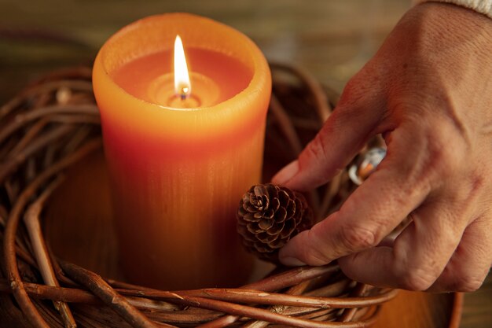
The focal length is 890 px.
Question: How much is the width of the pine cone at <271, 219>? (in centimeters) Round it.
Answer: approx. 3 cm

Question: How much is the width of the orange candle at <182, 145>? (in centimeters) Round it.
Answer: approx. 6 cm

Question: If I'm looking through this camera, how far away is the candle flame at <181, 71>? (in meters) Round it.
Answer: approx. 0.35 m

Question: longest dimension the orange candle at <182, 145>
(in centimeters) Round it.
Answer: approx. 11 cm

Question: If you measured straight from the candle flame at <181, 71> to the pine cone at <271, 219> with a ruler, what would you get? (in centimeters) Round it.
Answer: approx. 7 cm

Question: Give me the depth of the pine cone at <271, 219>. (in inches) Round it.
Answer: approx. 14 in

